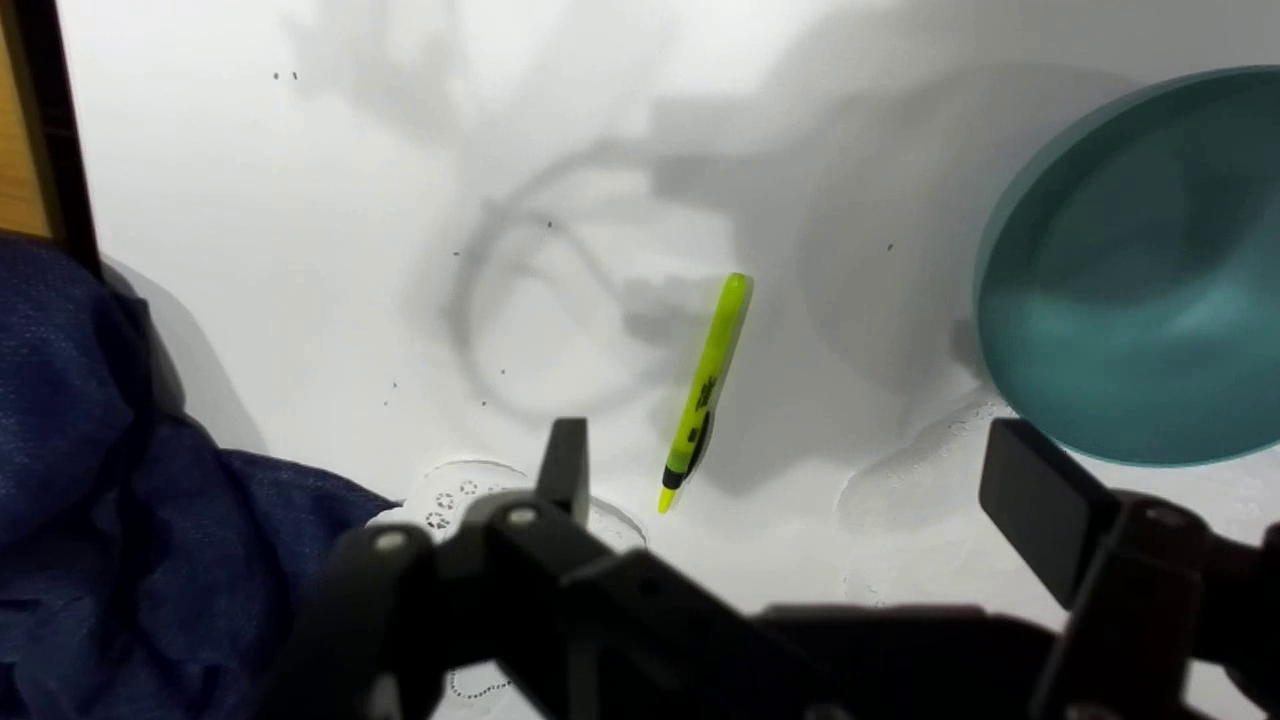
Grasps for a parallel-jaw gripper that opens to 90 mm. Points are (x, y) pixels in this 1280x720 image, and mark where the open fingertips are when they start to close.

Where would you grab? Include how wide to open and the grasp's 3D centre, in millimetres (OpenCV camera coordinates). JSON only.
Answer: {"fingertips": [[668, 389], [735, 409]], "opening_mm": 39, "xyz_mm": [31, 21, 411]}

